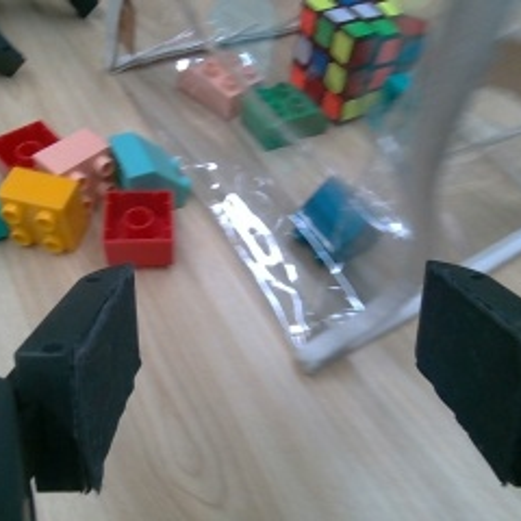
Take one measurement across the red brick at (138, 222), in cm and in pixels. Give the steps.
Real size ≈ 3.6 cm
Edge pixels: (138, 192), (138, 268)
Size in pixels = 268 − 192 = 76 px
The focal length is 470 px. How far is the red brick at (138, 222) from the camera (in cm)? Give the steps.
Depth = focal length × real size ÷ size in pixels = 470 × 3.6 ÷ 76 = 22.3 cm
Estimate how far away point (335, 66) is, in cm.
28.5
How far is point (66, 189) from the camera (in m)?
0.210
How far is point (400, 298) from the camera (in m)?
0.186
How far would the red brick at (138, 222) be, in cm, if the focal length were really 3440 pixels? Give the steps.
Depth = focal length × real size ÷ size in pixels = 3440 × 3.6 ÷ 76 = 162.9 cm
